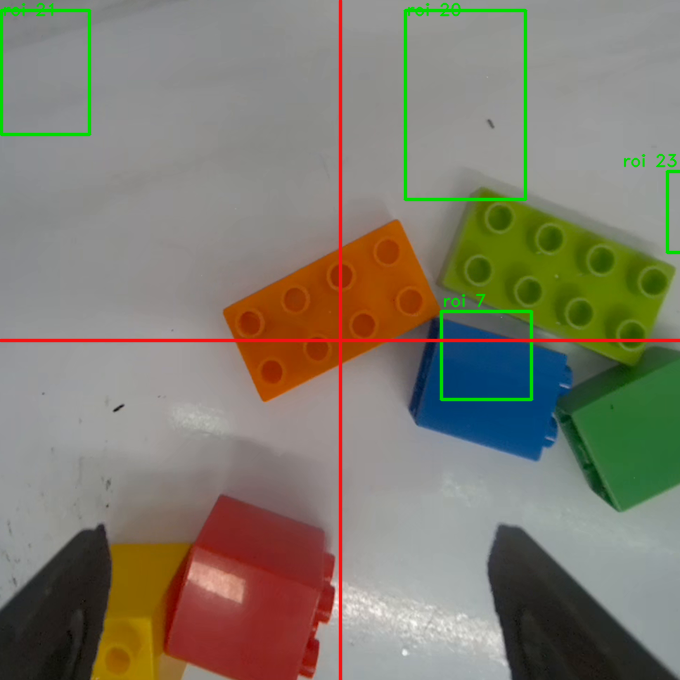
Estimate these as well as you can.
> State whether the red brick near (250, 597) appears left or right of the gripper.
left
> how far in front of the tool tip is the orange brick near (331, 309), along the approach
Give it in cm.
7 cm
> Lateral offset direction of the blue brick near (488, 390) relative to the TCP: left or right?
right
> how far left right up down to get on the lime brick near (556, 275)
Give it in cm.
8 cm right; 3 cm up
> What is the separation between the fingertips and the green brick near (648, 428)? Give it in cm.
11 cm
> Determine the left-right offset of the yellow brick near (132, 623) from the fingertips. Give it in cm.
5 cm left
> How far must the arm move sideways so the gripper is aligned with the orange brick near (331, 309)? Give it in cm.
1 cm right
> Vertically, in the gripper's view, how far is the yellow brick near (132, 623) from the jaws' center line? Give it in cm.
5 cm down
